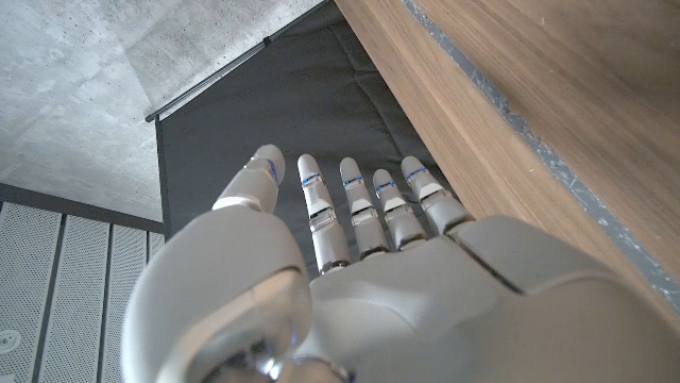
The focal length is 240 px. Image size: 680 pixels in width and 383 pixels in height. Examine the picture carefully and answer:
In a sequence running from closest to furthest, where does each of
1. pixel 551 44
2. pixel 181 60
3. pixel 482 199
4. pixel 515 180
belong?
pixel 551 44
pixel 515 180
pixel 482 199
pixel 181 60

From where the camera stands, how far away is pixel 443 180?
509mm

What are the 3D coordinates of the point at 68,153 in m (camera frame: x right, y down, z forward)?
(-1.133, -0.172, 1.006)

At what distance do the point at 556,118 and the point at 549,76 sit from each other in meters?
0.030

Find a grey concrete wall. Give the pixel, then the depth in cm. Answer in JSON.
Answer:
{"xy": [97, 75], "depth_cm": 82.9}

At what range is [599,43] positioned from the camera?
124mm

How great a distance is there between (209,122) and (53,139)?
2.214 feet

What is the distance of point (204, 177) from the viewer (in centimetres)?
78.7

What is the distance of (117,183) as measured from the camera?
120.4 cm

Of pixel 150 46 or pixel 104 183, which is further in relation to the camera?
pixel 104 183

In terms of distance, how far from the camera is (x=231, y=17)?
835mm

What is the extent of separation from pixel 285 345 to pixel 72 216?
1710 millimetres

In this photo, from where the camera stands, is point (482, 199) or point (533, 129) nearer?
point (533, 129)

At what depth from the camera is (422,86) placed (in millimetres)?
398

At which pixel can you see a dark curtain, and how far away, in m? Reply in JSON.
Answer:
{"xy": [256, 118], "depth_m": 0.779}

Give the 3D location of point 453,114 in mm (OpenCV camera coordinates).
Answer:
(166, -107, 331)

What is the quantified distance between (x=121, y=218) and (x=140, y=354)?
1782mm

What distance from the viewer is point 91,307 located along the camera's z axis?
108.1cm

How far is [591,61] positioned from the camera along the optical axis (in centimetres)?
13.2
